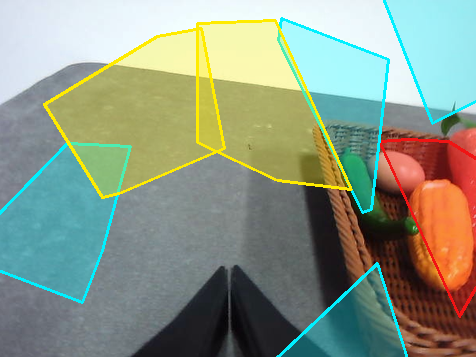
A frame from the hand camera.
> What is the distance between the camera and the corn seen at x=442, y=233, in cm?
About 26.9 centimeters.
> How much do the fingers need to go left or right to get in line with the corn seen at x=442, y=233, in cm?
15.8 centimeters to the right.
